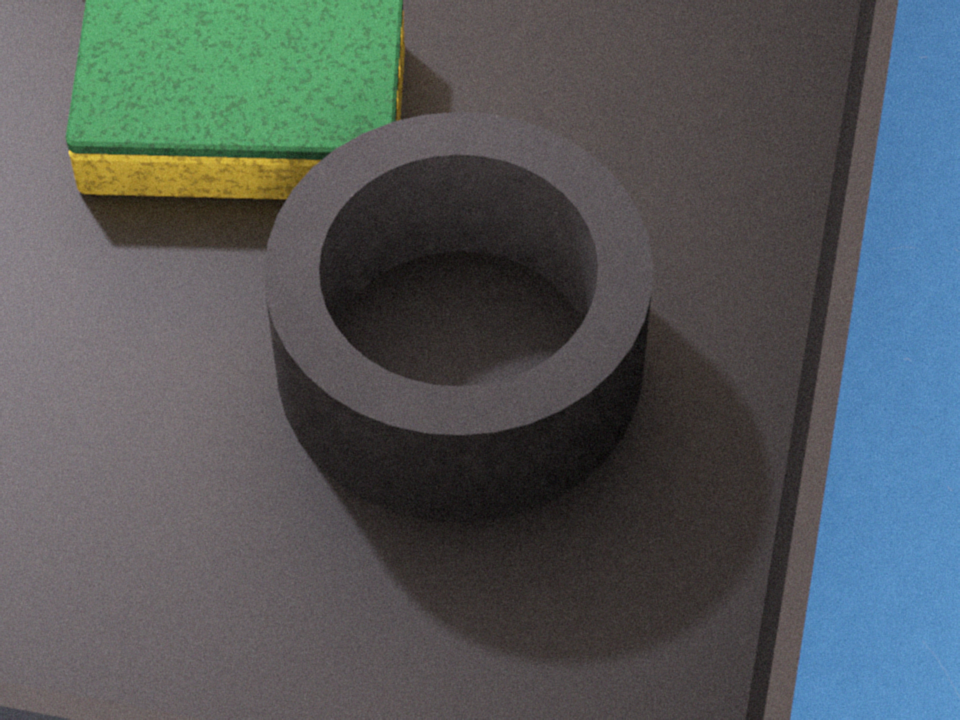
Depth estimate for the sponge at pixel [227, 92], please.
29.4 inches
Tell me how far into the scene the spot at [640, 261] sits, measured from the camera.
27.2 inches
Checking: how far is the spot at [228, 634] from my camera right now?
26.9 inches
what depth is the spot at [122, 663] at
26.7 inches
